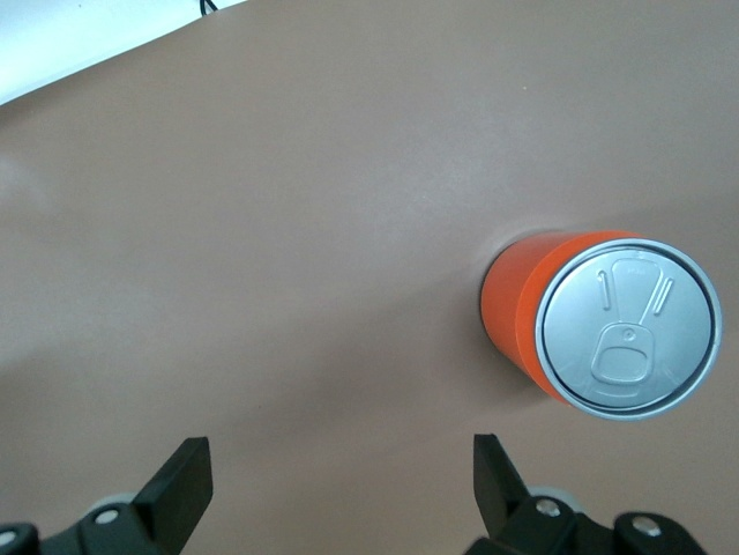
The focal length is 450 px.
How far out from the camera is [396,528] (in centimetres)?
64.3

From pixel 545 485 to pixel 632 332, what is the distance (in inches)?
13.31

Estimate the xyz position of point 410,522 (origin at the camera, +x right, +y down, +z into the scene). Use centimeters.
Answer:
(5.5, 35.0, 64.1)

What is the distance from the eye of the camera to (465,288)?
60.4cm

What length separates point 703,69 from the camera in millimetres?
562

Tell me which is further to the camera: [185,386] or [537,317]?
[185,386]

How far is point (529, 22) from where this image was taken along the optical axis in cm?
56.6

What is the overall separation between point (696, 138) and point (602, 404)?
15.70 inches

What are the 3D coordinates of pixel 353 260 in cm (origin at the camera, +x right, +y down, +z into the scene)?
(-2.5, -2.5, 60.6)

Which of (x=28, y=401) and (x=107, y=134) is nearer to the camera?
(x=107, y=134)

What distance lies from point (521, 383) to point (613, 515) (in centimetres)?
23.6

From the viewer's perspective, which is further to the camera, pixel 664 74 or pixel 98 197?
pixel 98 197

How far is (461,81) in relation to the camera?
577mm

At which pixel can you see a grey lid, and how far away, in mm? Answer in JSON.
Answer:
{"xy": [628, 326], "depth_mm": 394}

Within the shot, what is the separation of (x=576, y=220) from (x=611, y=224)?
1.81 inches

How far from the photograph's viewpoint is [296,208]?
60.2 centimetres

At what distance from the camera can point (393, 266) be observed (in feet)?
1.984

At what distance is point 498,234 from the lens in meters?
0.595
